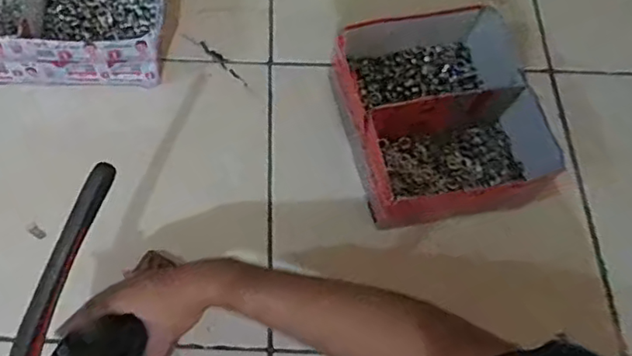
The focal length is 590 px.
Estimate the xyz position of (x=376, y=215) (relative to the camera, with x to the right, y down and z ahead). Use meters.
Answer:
(0.071, 0.046, 0.769)

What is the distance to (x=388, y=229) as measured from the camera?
0.770m

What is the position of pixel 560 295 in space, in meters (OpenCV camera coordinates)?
(0.282, 0.138, 0.769)

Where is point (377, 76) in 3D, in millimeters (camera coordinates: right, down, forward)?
(81, -141, 842)

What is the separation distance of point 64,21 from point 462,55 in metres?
0.567

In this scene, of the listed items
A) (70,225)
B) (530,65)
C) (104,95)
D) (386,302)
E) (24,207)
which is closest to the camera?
(70,225)

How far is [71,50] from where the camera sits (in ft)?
2.369

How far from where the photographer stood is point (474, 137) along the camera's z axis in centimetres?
83.2

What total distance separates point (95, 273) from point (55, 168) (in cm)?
15.5

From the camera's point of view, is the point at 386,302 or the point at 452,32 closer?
the point at 386,302

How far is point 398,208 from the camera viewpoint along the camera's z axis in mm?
760

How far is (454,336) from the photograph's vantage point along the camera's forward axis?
0.486 meters

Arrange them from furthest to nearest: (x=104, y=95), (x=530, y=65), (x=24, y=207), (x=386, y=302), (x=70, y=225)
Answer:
(x=530, y=65) → (x=104, y=95) → (x=24, y=207) → (x=386, y=302) → (x=70, y=225)

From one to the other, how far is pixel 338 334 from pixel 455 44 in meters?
0.510

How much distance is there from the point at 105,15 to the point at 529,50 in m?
0.617

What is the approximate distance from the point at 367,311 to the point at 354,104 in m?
0.325

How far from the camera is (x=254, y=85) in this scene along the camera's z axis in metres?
0.836

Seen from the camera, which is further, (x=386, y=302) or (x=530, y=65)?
(x=530, y=65)

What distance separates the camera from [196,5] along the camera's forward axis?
91.2cm

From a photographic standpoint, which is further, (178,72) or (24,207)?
(178,72)

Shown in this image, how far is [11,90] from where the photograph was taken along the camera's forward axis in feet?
2.536

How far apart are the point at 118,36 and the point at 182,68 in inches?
4.02

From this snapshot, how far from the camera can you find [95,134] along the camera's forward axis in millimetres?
769
